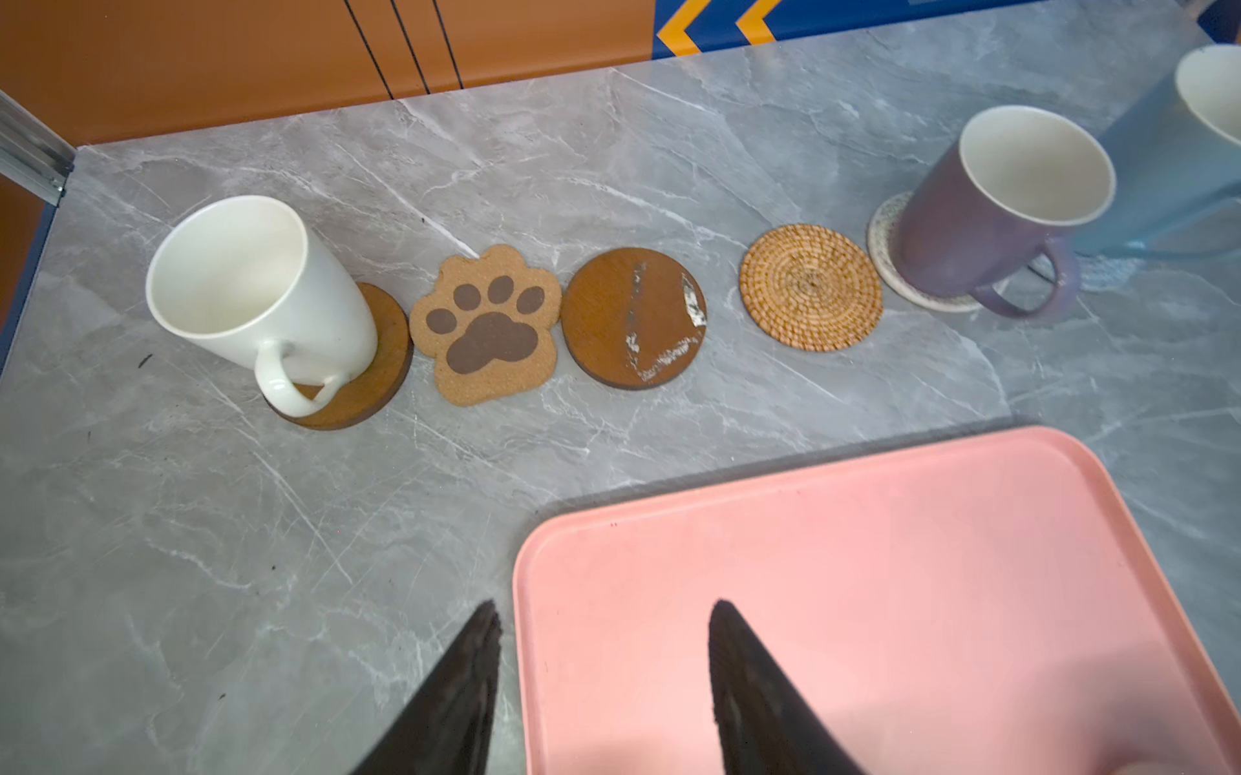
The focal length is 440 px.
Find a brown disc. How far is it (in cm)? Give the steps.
Position in the image: (635, 302)
Edge pixels: (561, 318), (706, 318)
Size in pixels = 706 - 561 = 145 px
Real size: about 10.8 cm
Depth = focal length * real size / size in pixels = 440 * 10.8 / 145 = 32.8 cm
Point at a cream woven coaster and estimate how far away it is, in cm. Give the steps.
Position in the image: (812, 292)
Edge pixels: (741, 292), (880, 283)
Size in pixels = sqrt((880 - 741)^2 + (292 - 283)^2) = 139 px
Real size: about 10.8 cm
Depth = focal length * real size / size in pixels = 440 * 10.8 / 139 = 34.2 cm
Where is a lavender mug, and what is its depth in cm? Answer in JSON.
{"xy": [1023, 179], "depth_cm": 30.1}
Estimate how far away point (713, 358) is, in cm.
32.5
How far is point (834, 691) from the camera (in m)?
0.249
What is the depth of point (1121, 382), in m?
0.311
